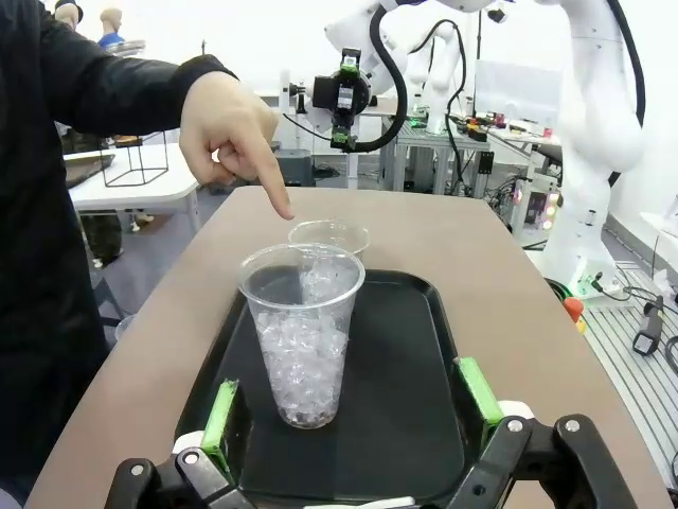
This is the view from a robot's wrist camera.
Need to know the nearer one: the taller cup at (x=302, y=334) or the spot at pixel (x=163, y=157).
A. the taller cup at (x=302, y=334)
B. the spot at pixel (x=163, y=157)
A
Need to know how much deeper the spot at pixel (x=623, y=242) is than the spot at pixel (x=563, y=363).
A. 8.698 metres
B. 2.198 metres
C. 5.499 metres
D. 3.476 metres
B
Find the distance between the spot at pixel (x=261, y=207) and the taller cup at (x=302, y=334).
A. 0.277 metres
B. 0.790 metres
C. 0.393 metres
D. 0.557 metres
D
Quick one: depth of the spot at pixel (x=334, y=469)?
A. 0.042 metres
B. 0.080 metres
C. 0.290 metres
D. 0.152 metres
C
Depth-wise, the spot at pixel (x=261, y=207) or the spot at pixel (x=129, y=273): which comes first?
A. the spot at pixel (x=261, y=207)
B. the spot at pixel (x=129, y=273)
A
Let me know the depth of the spot at pixel (x=208, y=239).
A. 0.643 metres
B. 0.396 metres
A
